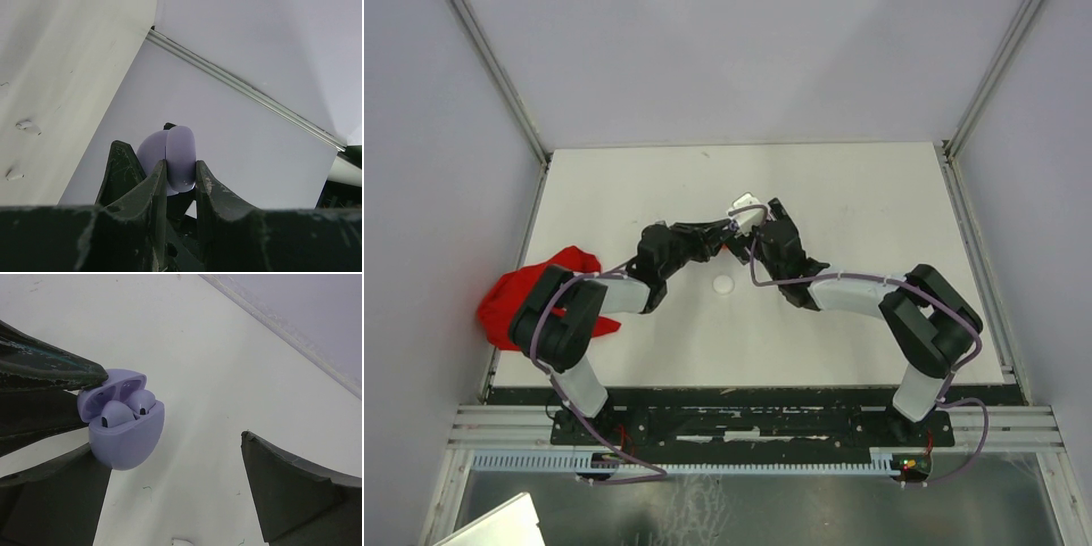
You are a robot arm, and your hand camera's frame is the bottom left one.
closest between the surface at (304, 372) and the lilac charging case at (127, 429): The lilac charging case at (127, 429)
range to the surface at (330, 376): 478 mm
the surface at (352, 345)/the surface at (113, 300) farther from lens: The surface at (352, 345)
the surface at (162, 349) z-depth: 334 mm
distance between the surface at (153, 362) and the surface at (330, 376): 399 mm
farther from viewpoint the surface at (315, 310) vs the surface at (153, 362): The surface at (315, 310)
